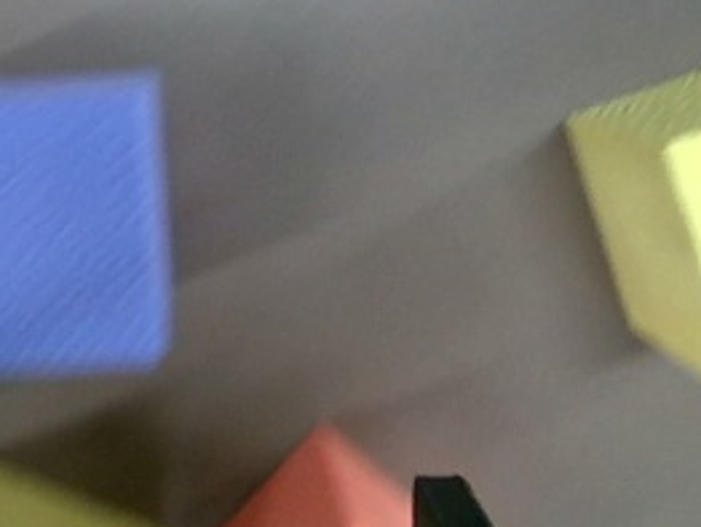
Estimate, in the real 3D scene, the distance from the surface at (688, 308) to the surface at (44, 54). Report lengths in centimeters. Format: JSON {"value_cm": 17.1}
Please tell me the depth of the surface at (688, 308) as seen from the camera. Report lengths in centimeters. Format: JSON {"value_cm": 25.8}
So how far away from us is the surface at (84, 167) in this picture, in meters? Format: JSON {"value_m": 0.217}
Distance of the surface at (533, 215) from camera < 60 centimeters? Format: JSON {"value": true}
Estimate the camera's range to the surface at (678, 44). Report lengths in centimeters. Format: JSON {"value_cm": 29.0}
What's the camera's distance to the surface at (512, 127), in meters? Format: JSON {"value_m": 0.288}
